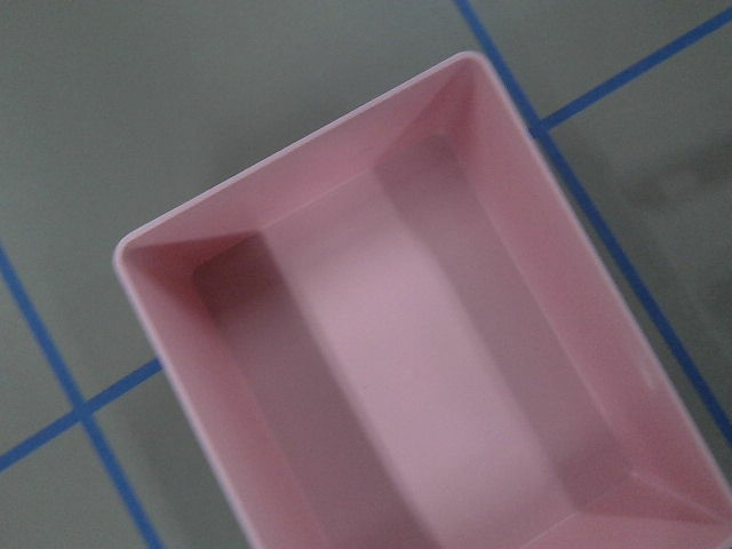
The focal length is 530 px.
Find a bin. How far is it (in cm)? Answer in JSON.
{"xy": [402, 367], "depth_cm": 40.4}
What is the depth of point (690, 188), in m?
0.423
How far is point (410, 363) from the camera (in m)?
0.404
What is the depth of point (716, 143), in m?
0.426
